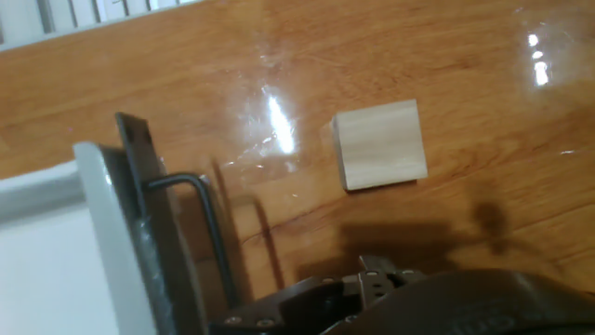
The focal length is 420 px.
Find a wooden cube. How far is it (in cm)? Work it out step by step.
Location: (376, 131)
Endpoints: (337, 152), (421, 138)
Apparent span = √((421 − 337)² + (152 − 138)²) = 85 px
Real span ≈ 6.3 cm
Depth = focal length × real span / apparent span = 420 × 6.3 / 85 = 31.1 cm
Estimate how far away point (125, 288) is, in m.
0.180
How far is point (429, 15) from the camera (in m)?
0.370
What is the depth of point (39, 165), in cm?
36.6
